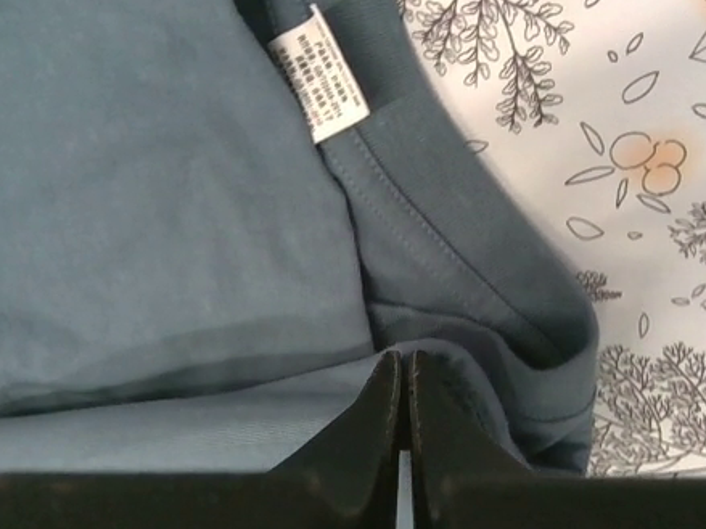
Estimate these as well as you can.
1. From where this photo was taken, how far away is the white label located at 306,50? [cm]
approx. 14.9 centimetres
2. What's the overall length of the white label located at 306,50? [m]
approx. 0.026 metres
